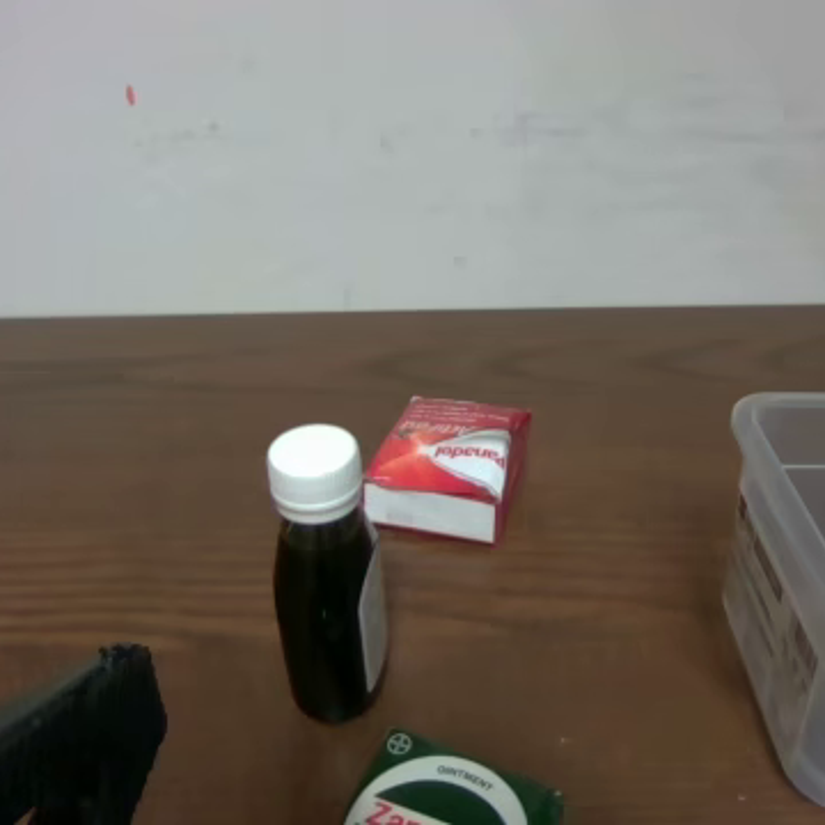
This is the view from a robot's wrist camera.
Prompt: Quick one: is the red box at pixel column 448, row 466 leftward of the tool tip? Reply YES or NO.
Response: YES

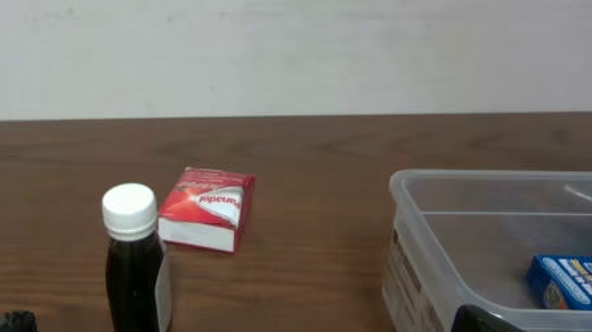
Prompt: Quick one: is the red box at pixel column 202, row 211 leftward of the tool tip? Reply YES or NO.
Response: YES

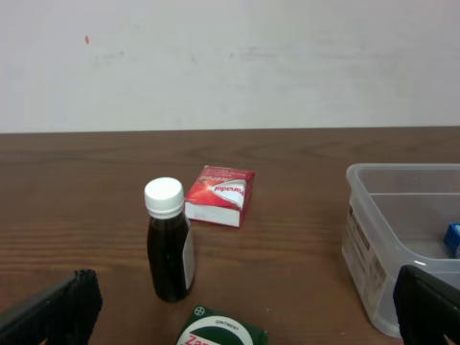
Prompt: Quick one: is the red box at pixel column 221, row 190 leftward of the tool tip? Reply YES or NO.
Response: YES

